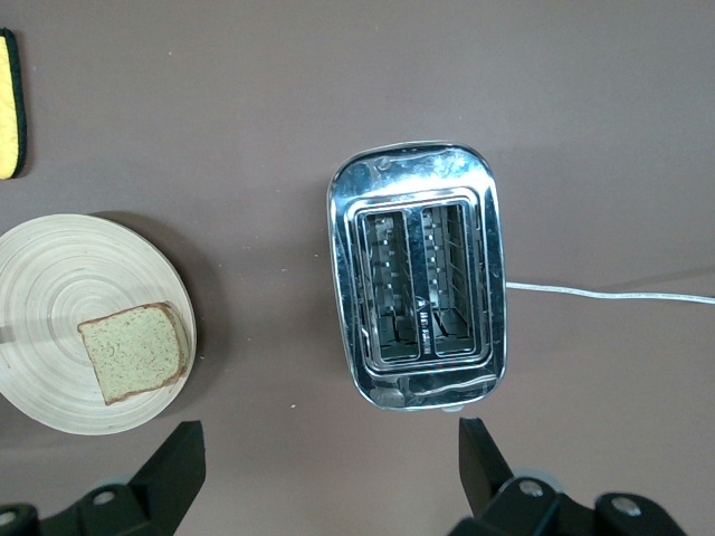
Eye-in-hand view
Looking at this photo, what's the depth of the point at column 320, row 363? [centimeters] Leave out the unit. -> 59.4
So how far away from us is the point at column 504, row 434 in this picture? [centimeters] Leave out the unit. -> 60.1
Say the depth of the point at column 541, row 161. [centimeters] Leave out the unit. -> 53.9
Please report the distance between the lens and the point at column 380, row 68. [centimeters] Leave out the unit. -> 53.0
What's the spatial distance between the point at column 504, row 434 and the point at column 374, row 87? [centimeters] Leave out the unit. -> 49.7
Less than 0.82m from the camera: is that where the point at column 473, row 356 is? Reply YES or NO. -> YES
